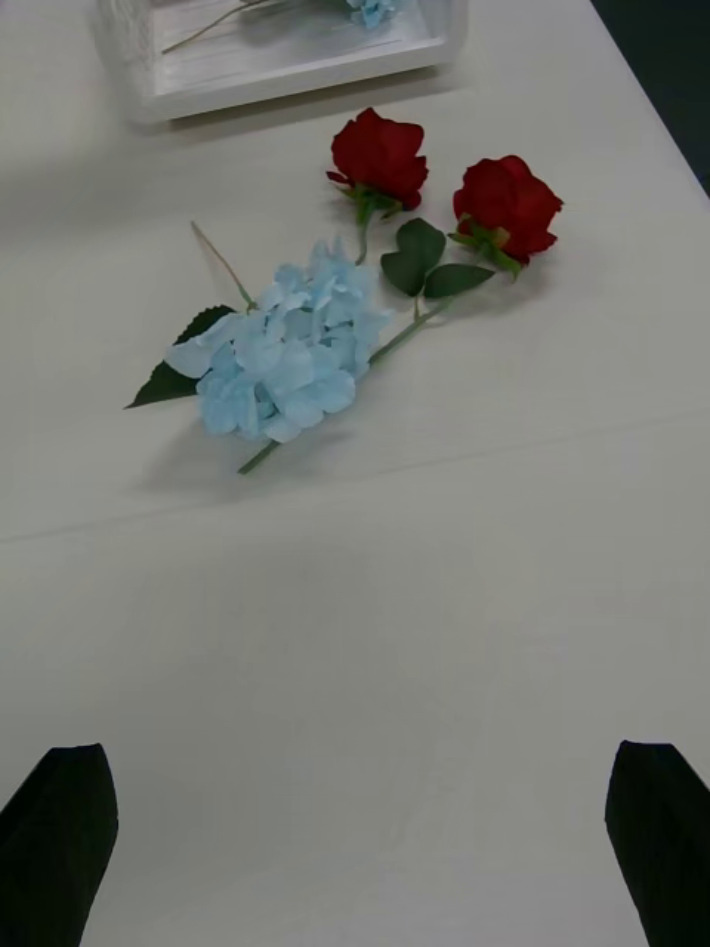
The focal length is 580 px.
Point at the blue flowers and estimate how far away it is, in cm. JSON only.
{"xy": [281, 355], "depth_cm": 39.4}
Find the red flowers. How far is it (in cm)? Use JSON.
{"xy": [382, 157], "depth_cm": 50.2}
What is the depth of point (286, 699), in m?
0.374
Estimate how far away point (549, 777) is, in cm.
33.9
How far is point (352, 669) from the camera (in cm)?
37.7
